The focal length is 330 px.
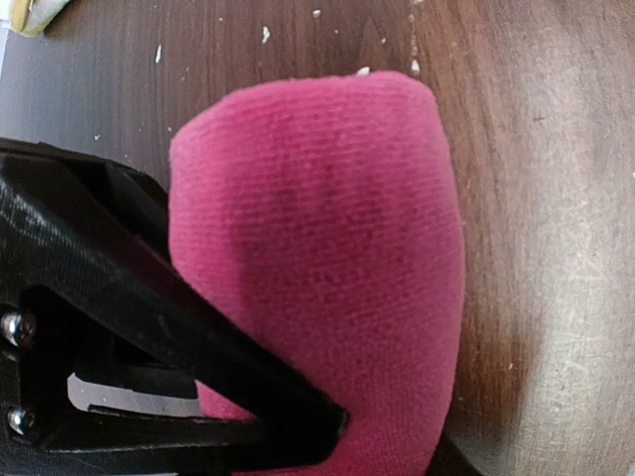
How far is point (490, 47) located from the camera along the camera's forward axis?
0.230 feet

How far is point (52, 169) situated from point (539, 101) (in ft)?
0.343

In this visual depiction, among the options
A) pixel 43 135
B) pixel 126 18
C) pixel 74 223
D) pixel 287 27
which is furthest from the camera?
pixel 43 135

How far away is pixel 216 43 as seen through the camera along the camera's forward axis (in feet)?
0.356

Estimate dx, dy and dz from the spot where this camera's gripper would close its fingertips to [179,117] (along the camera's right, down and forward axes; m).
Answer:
(-0.062, -0.107, 0.028)

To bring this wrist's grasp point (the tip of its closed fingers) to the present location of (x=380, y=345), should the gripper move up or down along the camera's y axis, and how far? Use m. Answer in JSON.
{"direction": "up", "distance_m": 0.034}

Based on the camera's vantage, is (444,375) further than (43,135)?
No

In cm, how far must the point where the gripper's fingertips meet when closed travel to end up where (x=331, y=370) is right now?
4.4

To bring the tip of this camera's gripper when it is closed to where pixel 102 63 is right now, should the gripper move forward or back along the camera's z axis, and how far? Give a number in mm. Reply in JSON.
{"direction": "forward", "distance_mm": 55}

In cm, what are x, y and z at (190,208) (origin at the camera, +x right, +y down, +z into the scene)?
(-2.5, -0.7, 5.7)

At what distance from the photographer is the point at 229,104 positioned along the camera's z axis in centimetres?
5.4

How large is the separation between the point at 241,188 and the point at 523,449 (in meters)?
0.111

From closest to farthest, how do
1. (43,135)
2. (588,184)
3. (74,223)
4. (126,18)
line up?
(74,223) < (588,184) < (126,18) < (43,135)

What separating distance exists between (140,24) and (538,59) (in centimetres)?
17.9

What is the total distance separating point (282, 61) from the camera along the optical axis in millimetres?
97

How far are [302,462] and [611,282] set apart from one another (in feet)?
0.289

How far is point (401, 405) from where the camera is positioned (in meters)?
0.066

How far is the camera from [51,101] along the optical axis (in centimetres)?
19.2

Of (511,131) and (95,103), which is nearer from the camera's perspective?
(511,131)

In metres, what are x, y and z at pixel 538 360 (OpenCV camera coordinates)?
(0.059, 0.031, 0.077)

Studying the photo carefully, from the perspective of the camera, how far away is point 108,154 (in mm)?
150

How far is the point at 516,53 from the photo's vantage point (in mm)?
68

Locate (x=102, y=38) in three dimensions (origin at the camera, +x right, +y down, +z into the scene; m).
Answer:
(-0.139, -0.131, 0.147)

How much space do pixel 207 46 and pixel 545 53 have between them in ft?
0.386

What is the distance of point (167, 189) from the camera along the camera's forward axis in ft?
0.424

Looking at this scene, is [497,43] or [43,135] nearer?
[497,43]

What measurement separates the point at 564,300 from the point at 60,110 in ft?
1.015
